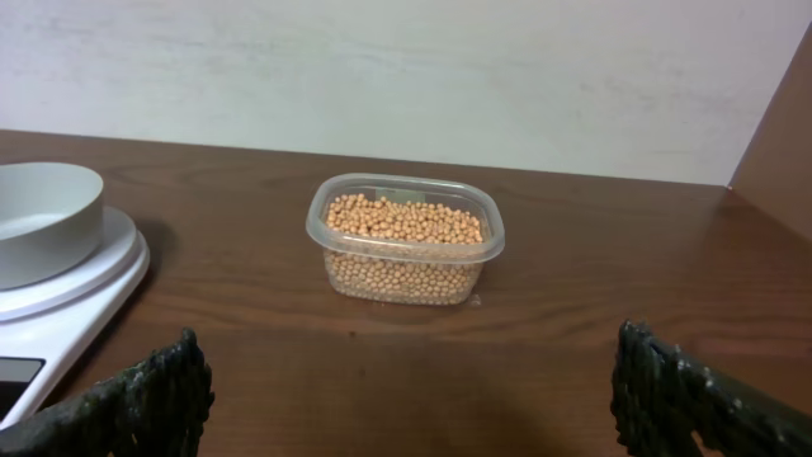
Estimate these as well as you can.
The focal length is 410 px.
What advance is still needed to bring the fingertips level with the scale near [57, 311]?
6.3 inches
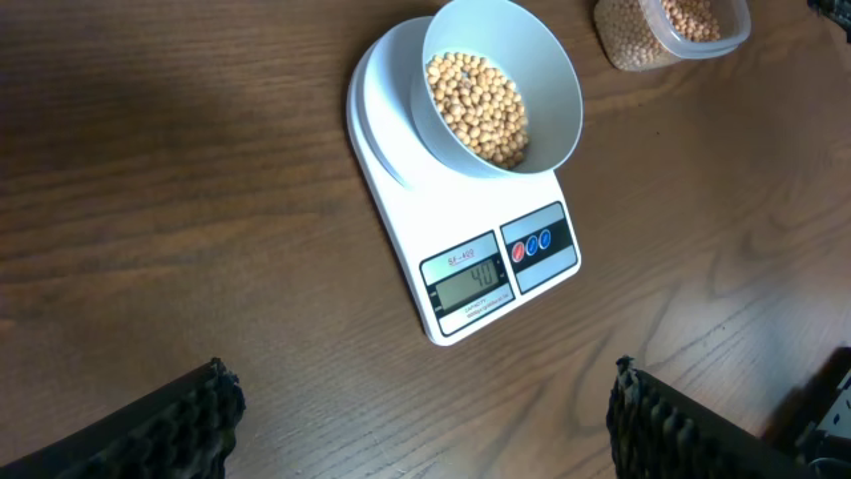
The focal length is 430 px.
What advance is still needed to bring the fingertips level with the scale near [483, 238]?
8.4 inches
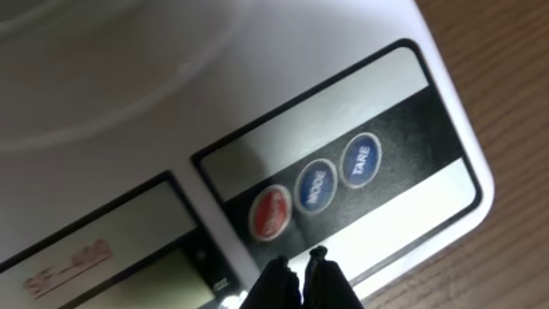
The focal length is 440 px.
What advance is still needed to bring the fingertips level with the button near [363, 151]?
1.4 inches
